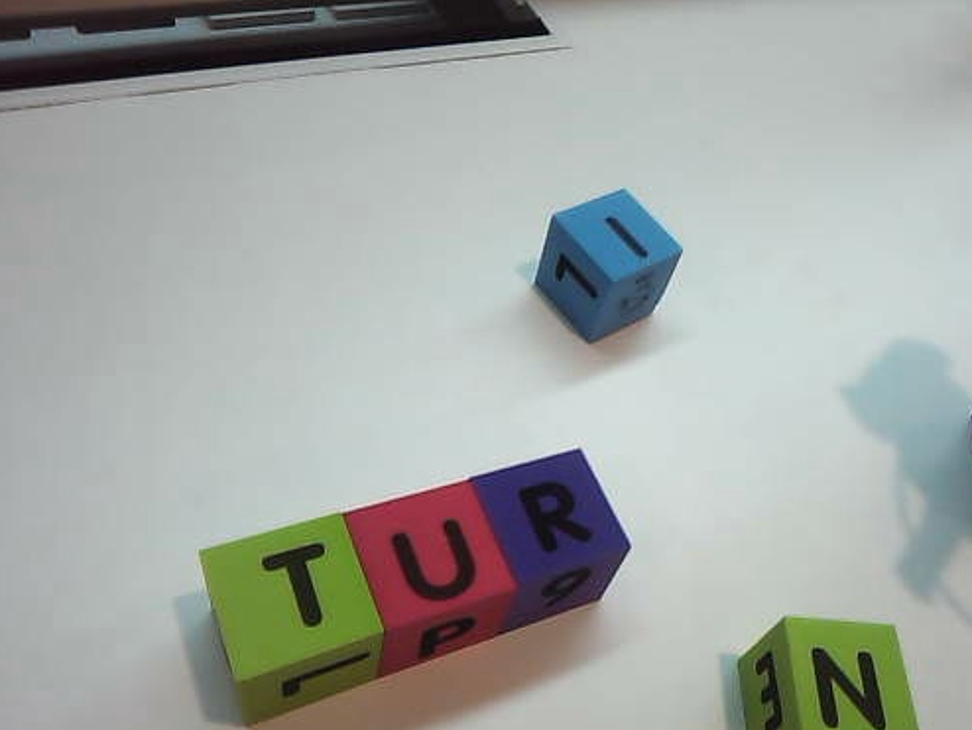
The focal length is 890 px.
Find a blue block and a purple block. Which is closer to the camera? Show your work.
Blue block: pixel (608, 260), depth ≈ 45.0 cm
Purple block: pixel (555, 526), depth ≈ 35.5 cm
Comparison: 35.5 < 45.0
Answer: purple block
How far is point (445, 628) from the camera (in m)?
0.340
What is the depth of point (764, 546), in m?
0.438
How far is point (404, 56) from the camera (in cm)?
57.9
